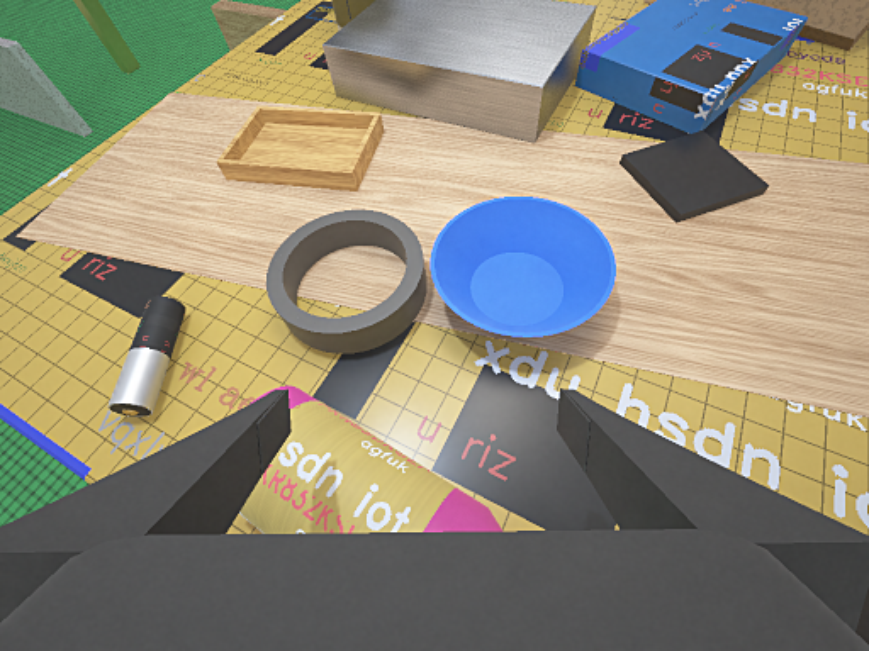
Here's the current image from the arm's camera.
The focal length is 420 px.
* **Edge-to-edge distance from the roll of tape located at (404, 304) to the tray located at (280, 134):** 0.046 meters
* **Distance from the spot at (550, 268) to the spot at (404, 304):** 0.098 meters
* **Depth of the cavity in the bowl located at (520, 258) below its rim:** 0.026 meters
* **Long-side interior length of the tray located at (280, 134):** 0.106 meters
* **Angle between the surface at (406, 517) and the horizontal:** 14 deg
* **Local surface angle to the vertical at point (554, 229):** 38 deg
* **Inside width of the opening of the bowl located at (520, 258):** 0.098 meters
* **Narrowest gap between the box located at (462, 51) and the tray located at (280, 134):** 0.030 meters
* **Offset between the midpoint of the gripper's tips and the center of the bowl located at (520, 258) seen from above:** 0.118 meters
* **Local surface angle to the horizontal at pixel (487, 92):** 90 deg
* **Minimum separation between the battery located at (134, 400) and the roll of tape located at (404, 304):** 0.059 meters
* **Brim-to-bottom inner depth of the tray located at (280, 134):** 0.013 meters
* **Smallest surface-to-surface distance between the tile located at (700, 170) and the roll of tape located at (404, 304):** 0.171 meters
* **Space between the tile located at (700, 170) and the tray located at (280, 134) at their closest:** 0.194 meters
